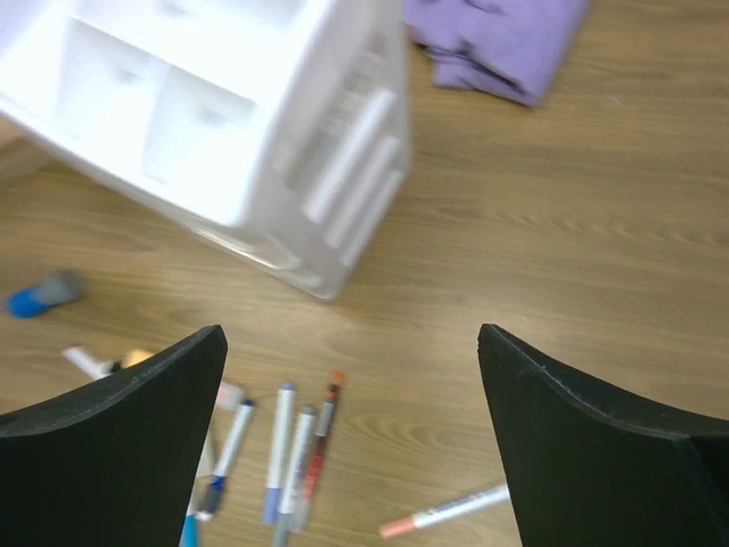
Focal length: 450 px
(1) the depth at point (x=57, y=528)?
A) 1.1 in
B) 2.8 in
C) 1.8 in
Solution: B
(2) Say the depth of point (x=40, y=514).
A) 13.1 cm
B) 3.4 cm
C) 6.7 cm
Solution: C
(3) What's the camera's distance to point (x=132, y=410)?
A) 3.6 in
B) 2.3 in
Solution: A
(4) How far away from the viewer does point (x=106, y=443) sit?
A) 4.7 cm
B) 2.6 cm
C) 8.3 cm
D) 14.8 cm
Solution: C
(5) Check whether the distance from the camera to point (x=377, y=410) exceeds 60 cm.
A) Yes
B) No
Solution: B
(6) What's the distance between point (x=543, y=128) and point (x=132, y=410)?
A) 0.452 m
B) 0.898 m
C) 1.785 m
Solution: A
